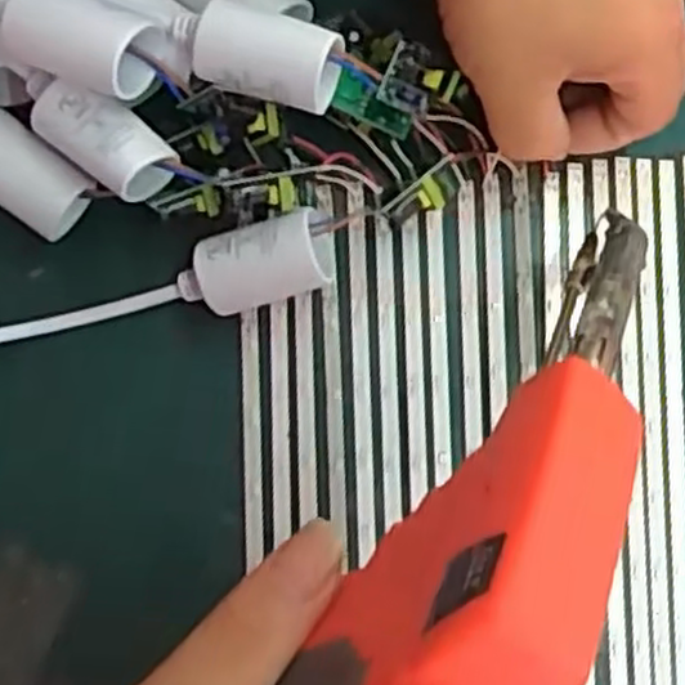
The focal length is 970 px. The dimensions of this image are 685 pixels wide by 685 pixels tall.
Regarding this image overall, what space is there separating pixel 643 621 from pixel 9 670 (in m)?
0.218

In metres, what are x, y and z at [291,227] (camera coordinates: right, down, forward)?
(-0.017, -0.040, 0.327)

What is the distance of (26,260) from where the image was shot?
1.173 feet

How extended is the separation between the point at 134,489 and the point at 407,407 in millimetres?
101

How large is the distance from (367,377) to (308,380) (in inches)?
0.85

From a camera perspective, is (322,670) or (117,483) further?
(117,483)

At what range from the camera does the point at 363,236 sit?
36.0cm

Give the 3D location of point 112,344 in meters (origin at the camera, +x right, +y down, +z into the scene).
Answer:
(-0.083, 0.000, 0.356)

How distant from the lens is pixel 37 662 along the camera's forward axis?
34.3 centimetres

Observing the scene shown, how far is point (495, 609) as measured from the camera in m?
0.184

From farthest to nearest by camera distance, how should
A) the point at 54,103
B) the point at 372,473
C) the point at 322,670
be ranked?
the point at 372,473 → the point at 54,103 → the point at 322,670

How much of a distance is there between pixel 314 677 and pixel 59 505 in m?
0.149

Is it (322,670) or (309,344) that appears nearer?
(322,670)

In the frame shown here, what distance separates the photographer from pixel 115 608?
0.344 metres

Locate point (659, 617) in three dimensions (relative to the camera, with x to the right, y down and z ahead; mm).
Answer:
(112, 96, 347)

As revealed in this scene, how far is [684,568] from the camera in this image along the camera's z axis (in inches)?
13.67

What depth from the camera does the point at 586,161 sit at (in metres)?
0.364

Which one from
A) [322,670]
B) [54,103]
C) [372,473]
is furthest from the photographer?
[372,473]

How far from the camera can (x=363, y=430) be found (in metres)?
0.351

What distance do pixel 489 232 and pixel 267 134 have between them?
0.310 feet

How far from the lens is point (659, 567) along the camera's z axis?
1.140 ft

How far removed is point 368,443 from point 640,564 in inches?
4.14

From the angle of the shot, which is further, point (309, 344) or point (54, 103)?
point (309, 344)
